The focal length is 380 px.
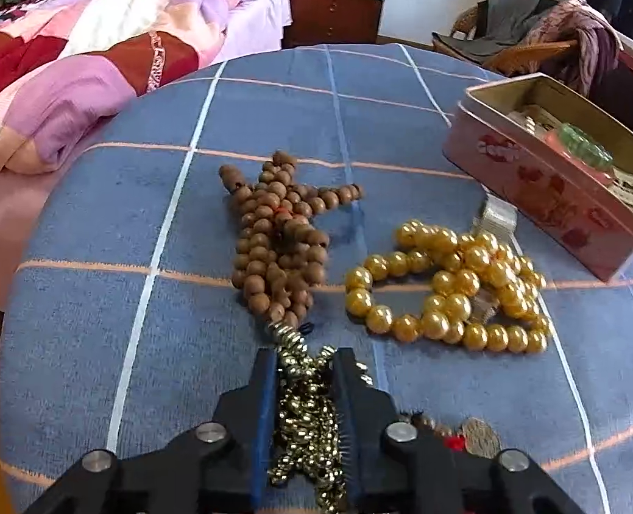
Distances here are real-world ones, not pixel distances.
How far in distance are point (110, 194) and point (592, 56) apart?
1292mm

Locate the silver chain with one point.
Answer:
(306, 422)

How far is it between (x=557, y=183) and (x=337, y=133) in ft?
0.468

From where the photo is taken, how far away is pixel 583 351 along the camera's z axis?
0.147 m

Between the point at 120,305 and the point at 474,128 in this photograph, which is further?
the point at 474,128

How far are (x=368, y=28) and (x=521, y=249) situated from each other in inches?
82.66

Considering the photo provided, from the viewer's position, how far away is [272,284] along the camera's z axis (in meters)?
0.137

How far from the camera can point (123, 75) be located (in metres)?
0.439

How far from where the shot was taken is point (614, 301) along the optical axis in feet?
0.562

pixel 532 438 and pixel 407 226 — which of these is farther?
pixel 407 226

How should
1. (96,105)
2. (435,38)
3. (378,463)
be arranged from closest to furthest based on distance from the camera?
1. (378,463)
2. (96,105)
3. (435,38)

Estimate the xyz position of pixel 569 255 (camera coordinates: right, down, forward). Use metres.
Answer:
(0.155, -0.002, 0.192)

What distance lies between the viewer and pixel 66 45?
52.8cm

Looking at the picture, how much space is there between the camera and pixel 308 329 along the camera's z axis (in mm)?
140

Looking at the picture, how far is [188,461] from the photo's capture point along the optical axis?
2.52 inches

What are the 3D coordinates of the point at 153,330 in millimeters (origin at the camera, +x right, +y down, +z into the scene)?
(-59, 27, 125)

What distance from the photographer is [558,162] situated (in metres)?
0.179

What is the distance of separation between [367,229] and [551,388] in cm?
11.5
